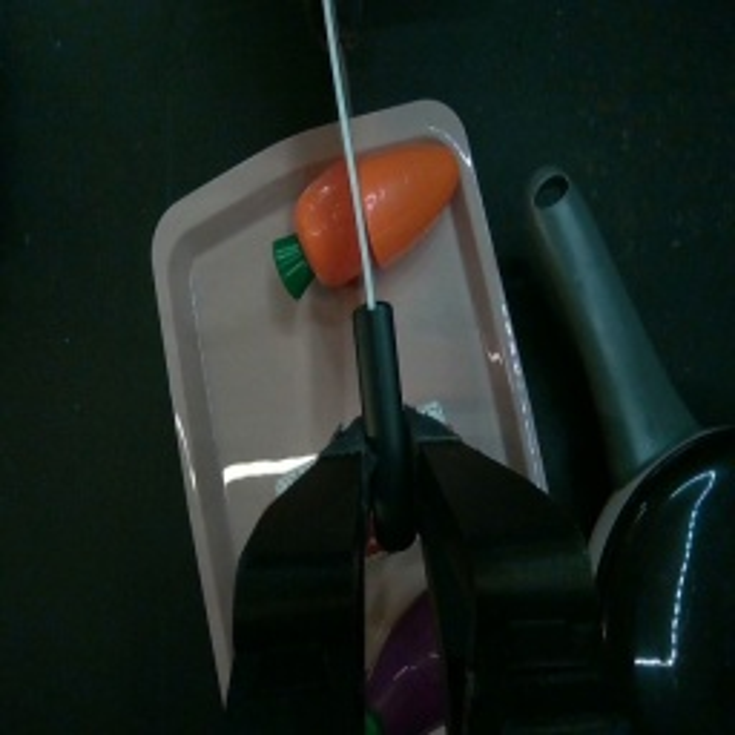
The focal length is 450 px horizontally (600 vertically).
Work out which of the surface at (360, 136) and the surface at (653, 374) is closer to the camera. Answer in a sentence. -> Comparing the surface at (360, 136) and the surface at (653, 374), the smaller distance from the camera belongs to the surface at (653, 374).
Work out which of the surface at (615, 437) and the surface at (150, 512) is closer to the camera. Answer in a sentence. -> Comparing the surface at (615, 437) and the surface at (150, 512), the smaller distance from the camera belongs to the surface at (615, 437).
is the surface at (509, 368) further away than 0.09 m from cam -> Yes.
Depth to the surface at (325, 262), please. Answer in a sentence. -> In camera coordinates, the surface at (325, 262) has a depth of 0.173 m.
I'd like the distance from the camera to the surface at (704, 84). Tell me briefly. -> The depth of the surface at (704, 84) is 0.187 m.
